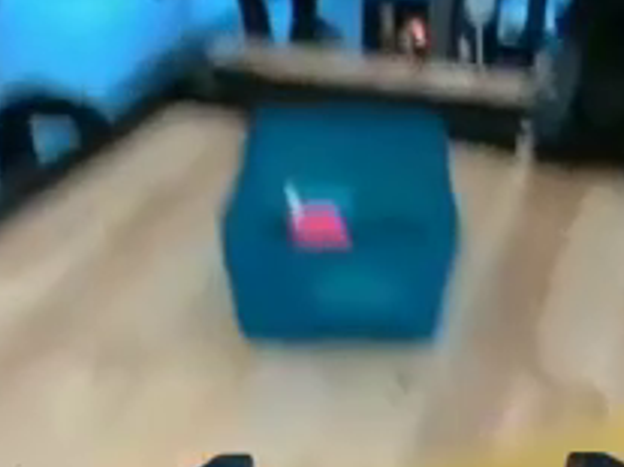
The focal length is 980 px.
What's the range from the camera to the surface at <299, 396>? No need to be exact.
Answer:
roughly 19 inches
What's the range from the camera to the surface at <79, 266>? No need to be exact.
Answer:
roughly 24 inches
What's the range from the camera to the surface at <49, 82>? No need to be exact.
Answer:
roughly 140 inches
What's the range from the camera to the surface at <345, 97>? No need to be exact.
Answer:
roughly 34 inches
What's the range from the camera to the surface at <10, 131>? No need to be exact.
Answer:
roughly 31 inches
